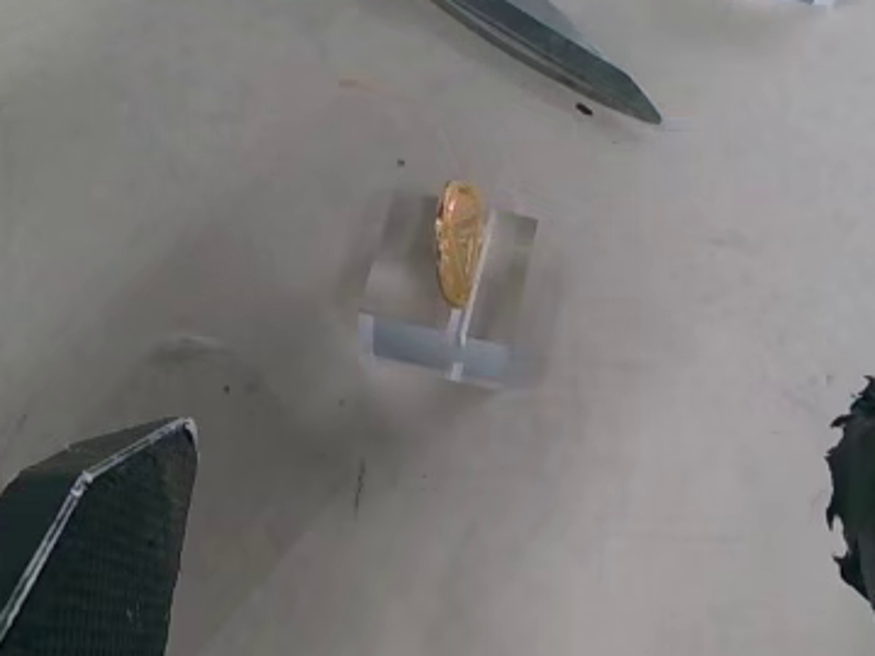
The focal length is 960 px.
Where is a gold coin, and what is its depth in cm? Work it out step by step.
Position in the image: (461, 215)
Edges: (459, 184), (459, 308)
Apparent span = 308 − 184 = 124 px
Actual span ≈ 2.3 cm
Distance from the camera = focal length × actual span / apparent span = 960 × 2.3 / 124 = 17.8 cm
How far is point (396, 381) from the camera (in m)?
0.181
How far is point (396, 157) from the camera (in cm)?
20.6
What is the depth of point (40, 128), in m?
0.204
